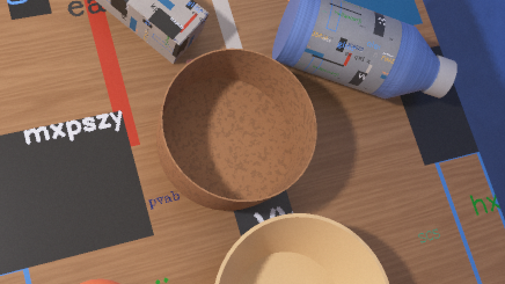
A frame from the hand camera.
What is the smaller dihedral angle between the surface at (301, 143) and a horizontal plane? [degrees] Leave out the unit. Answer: 87
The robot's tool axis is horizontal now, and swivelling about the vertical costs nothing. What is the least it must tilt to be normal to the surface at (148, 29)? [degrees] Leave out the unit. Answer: 1
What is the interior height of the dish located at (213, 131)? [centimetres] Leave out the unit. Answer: 4.6
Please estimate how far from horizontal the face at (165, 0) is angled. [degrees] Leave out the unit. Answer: 0
